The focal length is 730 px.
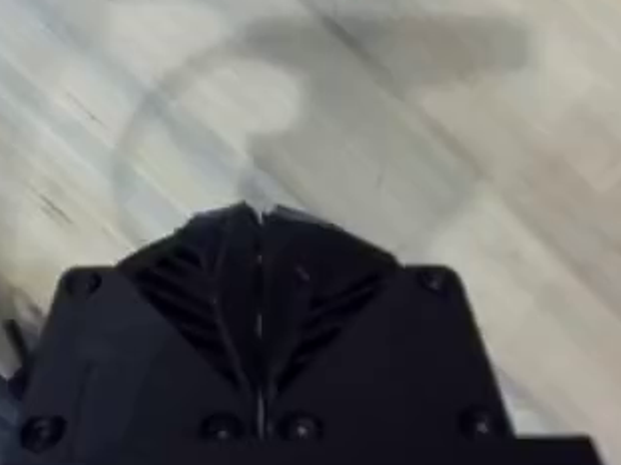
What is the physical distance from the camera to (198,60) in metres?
0.43

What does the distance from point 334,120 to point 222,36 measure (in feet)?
0.28

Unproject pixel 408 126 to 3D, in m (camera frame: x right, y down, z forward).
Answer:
(0.060, -0.066, 0.454)

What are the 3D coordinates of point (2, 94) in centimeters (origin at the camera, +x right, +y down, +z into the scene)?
(-18.8, -8.4, 42.8)

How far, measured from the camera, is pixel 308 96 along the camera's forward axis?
444 millimetres

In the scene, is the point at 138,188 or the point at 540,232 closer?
the point at 138,188

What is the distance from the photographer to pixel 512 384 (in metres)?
0.52

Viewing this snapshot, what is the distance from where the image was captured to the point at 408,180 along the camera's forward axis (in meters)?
0.47

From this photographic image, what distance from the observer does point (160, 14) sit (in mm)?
421

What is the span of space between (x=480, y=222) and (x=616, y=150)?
9.4 cm

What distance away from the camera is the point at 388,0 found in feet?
1.41

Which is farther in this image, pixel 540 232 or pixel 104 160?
pixel 540 232

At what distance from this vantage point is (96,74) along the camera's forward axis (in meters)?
0.43

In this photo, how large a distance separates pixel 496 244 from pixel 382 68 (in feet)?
0.45

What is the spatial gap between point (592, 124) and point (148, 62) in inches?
10.84

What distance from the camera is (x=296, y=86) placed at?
441mm

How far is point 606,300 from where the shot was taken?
50.2cm

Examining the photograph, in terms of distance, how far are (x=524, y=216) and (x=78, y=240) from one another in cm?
28.5

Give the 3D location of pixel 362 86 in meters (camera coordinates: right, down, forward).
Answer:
(0.031, -0.089, 0.444)

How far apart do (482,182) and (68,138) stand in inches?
10.25
